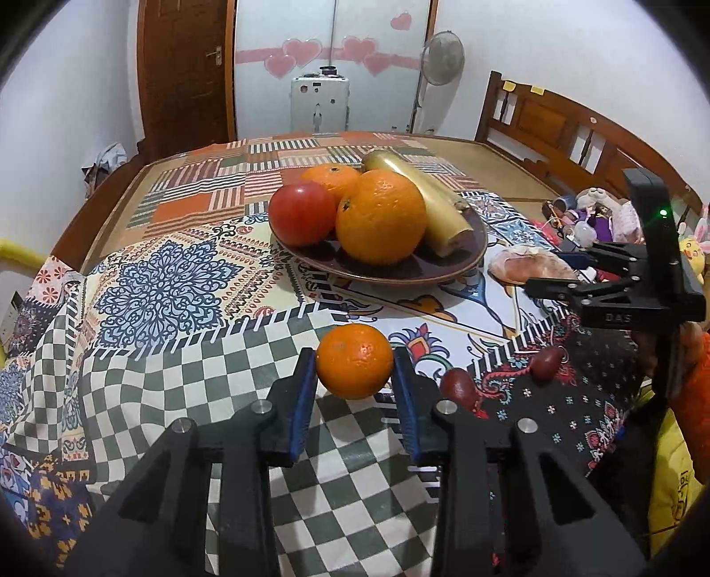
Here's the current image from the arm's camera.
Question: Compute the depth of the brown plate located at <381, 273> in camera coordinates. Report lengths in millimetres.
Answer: around 183 millimetres

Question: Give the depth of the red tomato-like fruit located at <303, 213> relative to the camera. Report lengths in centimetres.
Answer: around 17.1 centimetres

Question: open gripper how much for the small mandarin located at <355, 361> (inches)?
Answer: around 1.3 inches

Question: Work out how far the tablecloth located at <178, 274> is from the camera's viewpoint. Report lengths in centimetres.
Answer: around 19.8 centimetres

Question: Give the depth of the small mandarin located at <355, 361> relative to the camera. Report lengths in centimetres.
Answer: around 10.4 centimetres

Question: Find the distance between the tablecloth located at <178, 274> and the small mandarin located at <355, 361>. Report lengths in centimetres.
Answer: around 18.2 centimetres

